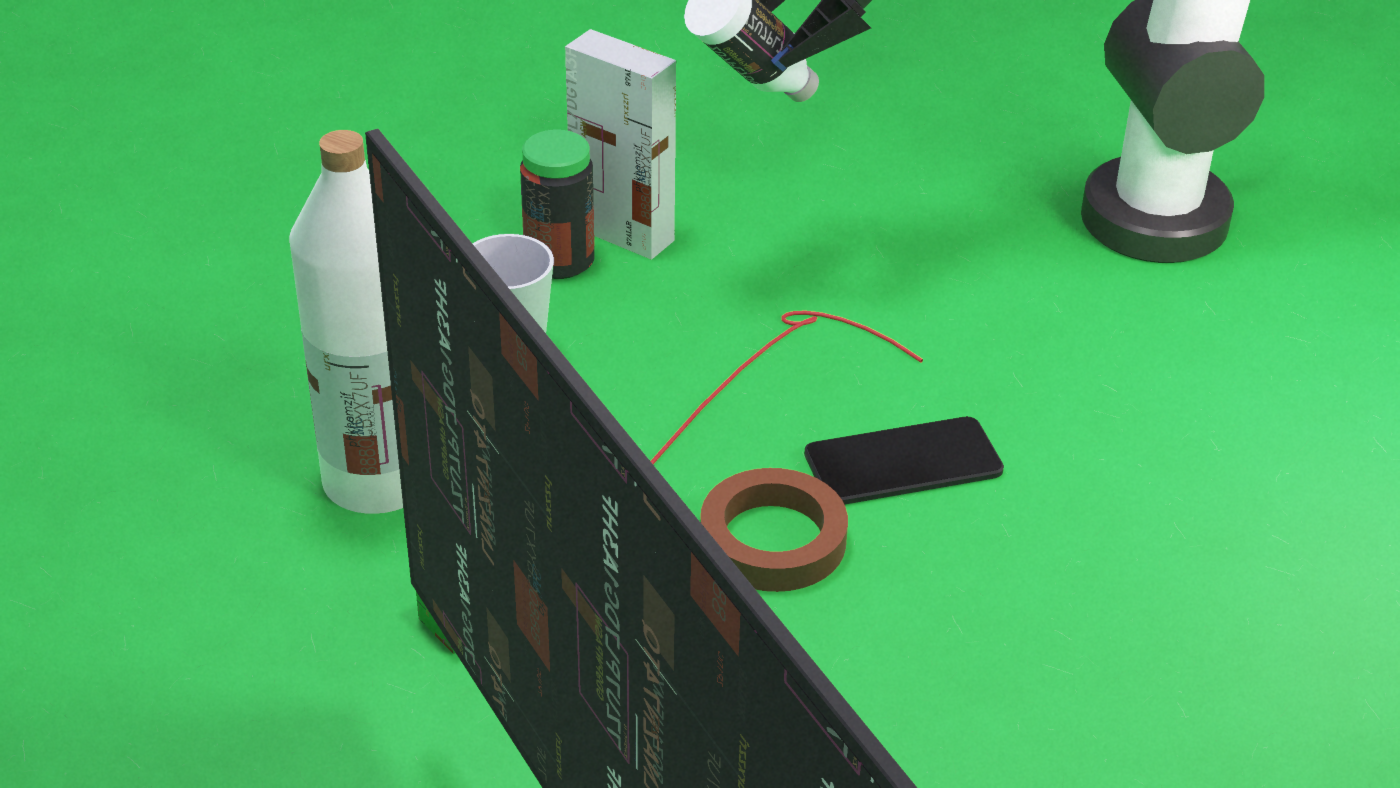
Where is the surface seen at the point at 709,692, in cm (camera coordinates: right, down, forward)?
(0.4, 13.5, 93.3)

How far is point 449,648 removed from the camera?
1488 mm

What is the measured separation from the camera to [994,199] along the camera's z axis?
194.8 cm

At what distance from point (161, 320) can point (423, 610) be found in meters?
0.446

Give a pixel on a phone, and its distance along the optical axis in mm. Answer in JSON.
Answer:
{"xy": [905, 459], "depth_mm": 1647}

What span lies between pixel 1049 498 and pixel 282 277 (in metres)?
0.702

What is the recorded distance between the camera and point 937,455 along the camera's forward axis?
65.02 inches

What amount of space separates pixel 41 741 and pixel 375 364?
0.349m

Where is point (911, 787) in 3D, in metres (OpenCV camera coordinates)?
(0.081, 0.150, 0.789)

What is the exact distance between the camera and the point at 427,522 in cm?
127.6

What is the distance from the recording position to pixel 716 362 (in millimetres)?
1752

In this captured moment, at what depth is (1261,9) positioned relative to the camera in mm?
2238

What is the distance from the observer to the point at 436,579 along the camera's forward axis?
129.9 cm

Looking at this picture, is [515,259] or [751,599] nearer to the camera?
[751,599]

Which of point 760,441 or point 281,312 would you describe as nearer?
point 760,441

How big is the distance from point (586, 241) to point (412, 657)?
0.479 m

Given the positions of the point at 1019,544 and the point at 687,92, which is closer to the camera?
the point at 1019,544

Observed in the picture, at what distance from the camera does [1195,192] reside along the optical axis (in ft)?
6.116
